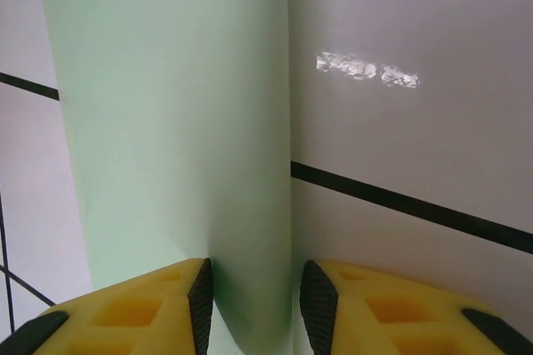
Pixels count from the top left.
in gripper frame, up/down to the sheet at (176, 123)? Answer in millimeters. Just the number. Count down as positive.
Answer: -33
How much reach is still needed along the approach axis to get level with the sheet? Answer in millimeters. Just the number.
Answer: 24
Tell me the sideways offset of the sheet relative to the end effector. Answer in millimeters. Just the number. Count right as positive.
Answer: -24
